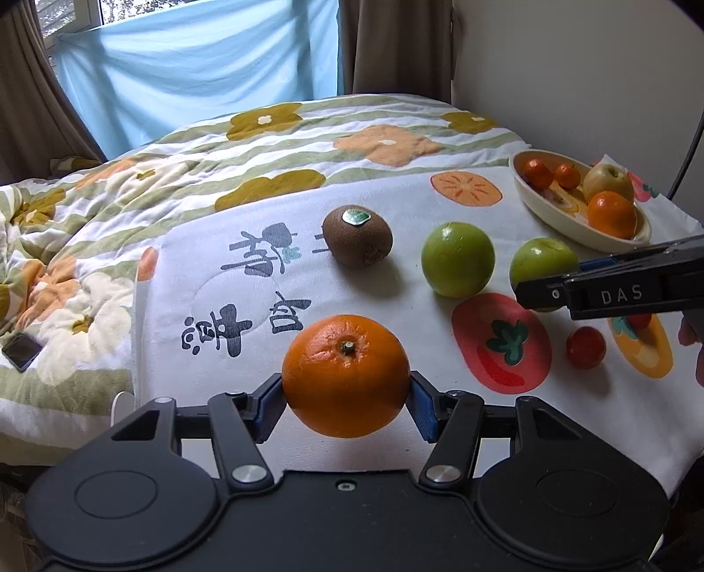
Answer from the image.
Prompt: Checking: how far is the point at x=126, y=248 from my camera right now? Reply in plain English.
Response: 611 mm.

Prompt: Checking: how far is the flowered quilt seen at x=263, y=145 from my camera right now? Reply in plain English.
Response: 849 mm.

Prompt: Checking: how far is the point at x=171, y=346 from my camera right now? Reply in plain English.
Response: 212 mm.

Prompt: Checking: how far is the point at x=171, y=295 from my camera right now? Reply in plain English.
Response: 244 mm.

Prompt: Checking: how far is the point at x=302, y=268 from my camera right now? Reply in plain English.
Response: 260 mm.

